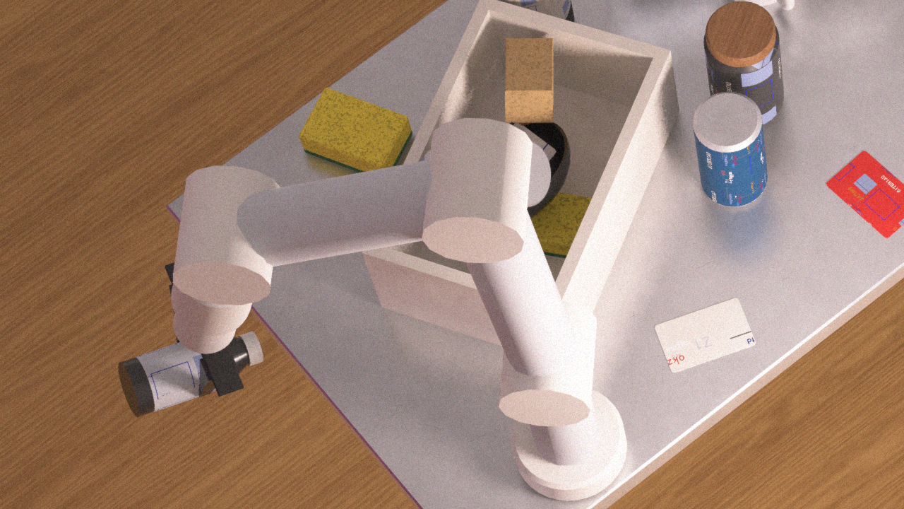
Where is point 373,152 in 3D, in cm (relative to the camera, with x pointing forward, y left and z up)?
(306.6, 7.8, 10.2)

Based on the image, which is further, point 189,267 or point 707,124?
point 707,124

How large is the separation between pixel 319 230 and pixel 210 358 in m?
0.282

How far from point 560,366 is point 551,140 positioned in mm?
371

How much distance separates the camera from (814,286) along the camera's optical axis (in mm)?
2971

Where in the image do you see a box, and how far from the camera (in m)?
[529,80], 2.970 m

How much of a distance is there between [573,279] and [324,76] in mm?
1219

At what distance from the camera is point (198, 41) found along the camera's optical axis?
4.093 meters

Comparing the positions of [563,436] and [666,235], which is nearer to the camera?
[563,436]

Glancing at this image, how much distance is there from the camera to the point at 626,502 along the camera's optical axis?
3712 mm

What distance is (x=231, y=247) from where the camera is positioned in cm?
250.6

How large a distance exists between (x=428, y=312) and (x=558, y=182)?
184mm

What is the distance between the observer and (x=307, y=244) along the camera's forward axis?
249.9 centimetres

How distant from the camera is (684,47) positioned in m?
3.111

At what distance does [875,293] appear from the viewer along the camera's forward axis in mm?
2974

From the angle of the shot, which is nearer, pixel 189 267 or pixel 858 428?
pixel 189 267

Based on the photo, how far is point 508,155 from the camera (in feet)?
8.004

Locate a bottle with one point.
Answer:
[175,374]

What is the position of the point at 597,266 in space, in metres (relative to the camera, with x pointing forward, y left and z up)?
(2.954, -0.140, -0.012)
